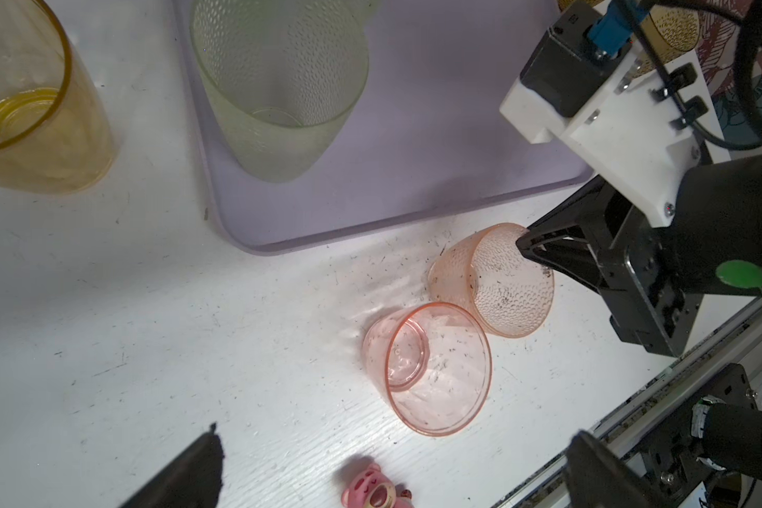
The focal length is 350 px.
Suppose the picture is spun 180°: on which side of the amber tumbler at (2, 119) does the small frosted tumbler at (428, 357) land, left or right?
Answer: left
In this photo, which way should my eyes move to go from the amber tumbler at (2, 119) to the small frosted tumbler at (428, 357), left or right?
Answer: right
